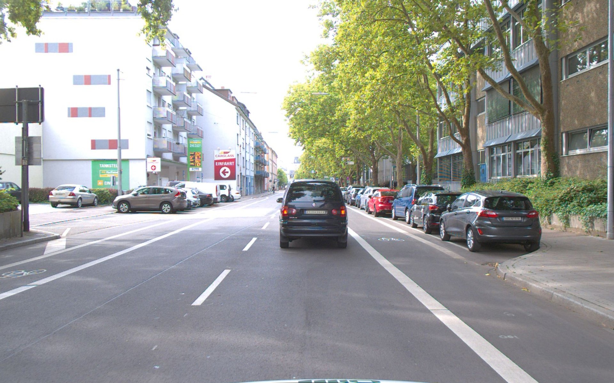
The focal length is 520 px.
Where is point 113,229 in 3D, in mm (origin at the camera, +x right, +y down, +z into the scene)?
(-8117, 1582, 21072)

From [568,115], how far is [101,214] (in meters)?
25.9

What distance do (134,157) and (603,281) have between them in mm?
44656

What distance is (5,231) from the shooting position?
1574 centimetres

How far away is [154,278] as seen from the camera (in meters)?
9.04

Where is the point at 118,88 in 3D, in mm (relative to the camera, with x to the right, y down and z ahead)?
(-14948, -7376, 39944)

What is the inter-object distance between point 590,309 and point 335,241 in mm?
7187

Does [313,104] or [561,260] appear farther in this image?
[313,104]

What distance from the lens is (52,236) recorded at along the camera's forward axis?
17.3m

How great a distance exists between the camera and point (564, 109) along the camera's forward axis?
2704cm

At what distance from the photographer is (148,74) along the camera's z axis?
49422 mm

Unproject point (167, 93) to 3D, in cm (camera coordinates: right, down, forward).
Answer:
(-1447, -910, 5164)

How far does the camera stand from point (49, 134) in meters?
47.1

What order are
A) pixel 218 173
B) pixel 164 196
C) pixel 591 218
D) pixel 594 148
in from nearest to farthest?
pixel 591 218
pixel 594 148
pixel 164 196
pixel 218 173

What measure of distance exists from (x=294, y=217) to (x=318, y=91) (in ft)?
121

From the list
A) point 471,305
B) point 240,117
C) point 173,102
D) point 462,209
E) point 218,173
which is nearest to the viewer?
point 471,305

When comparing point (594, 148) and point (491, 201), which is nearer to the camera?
point (491, 201)

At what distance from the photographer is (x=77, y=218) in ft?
86.5

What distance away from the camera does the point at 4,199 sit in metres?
16.9

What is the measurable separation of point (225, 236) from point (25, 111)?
345 inches

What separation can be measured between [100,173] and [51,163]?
4.33 meters

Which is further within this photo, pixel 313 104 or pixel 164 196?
pixel 313 104

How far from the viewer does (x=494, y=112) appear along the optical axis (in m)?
34.9
